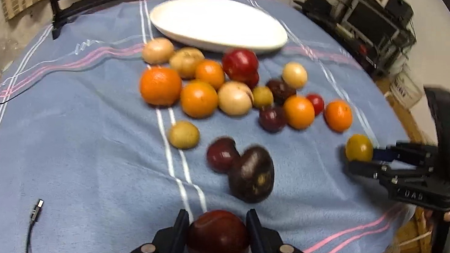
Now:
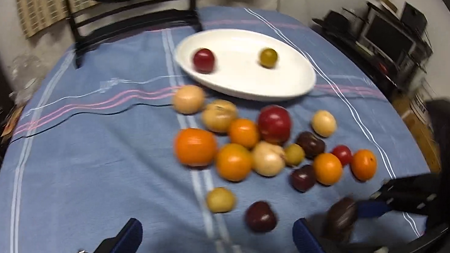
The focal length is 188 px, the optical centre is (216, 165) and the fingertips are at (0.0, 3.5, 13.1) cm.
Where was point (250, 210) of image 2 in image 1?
[214, 146]
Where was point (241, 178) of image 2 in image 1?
[207, 115]
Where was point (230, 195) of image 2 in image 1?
[193, 129]
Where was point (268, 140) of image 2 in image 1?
[234, 78]
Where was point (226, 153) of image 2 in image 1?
[191, 88]
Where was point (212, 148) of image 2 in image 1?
[178, 85]
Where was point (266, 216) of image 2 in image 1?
[230, 153]
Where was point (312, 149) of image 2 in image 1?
[282, 94]
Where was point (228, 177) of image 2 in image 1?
[192, 113]
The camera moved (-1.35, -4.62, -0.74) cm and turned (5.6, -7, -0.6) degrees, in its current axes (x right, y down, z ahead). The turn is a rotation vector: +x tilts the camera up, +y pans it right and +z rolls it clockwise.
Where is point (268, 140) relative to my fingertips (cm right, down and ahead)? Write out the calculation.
Same point in image 1: (234, 78)
Lens distortion: too large to triangulate
Depth ≈ 19.4 cm
Right of the camera ≈ 5.5 cm
Down from the camera ≈ -2.8 cm
From the fingertips = (right, down, depth) - fingertips = (5.5, -2.8, 19.4) - (0.0, 3.5, 13.1) = (5.5, -6.3, 6.3) cm
Would the fingertips close on that exact spot? no
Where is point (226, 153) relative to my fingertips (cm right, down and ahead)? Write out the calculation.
Same point in image 1: (191, 88)
Lens distortion: too large to triangulate
Depth ≈ 18.6 cm
Right of the camera = (x - centre x) × depth / focal length = (226 - 216) × 18.6 / 188 = 1.0 cm
Down from the camera = (y - centre y) × depth / focal length = (153 - 165) × 18.6 / 188 = -1.2 cm
From the fingertips = (right, down, depth) - fingertips = (1.0, -1.2, 18.6) - (0.0, 3.5, 13.1) = (1.0, -4.7, 5.5) cm
Would the fingertips close on that exact spot? no
